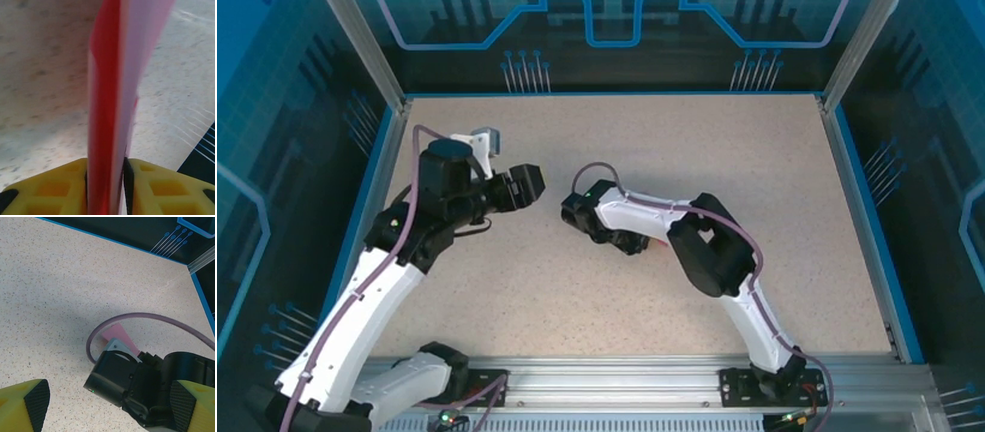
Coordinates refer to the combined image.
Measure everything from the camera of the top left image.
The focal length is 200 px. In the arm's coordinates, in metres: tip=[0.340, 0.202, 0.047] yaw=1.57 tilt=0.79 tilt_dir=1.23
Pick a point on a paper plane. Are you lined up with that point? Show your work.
Paper plane: pixel (116, 70)
Spot straight below the gripper: (67, 127)
Error right in the picture ≈ 0.028 m
Error up in the picture ≈ 0.029 m
Picture right, in the arm's axes = (cos(yaw), sin(yaw)) = (cos(1.57), sin(1.57)) = (0.001, 1.000)
Picture up, in the arm's axes = (-sin(yaw), cos(yaw)) = (-1.000, 0.001)
Move = error right * picture right + error up * picture up = 0.028 * (0.001, 1.000) + 0.029 * (-1.000, 0.001) = (-0.029, 0.028) m
Target = tip + move = (0.340, 0.202) + (-0.029, 0.028) = (0.311, 0.230) m
Distance to move = sqrt((-0.029)^2 + 0.028^2) = 0.040 m
Lined up (within 0.02 m)? 0.040 >= 0.02, so no
